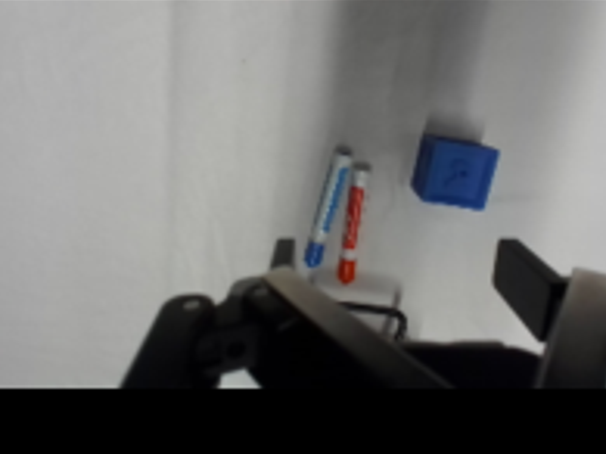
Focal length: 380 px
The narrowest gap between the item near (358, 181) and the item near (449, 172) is 42 mm.
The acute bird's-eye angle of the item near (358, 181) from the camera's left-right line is 85°.
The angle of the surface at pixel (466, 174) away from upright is 89°.
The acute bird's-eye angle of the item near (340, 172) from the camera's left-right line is 75°.
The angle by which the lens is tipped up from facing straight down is 19°.
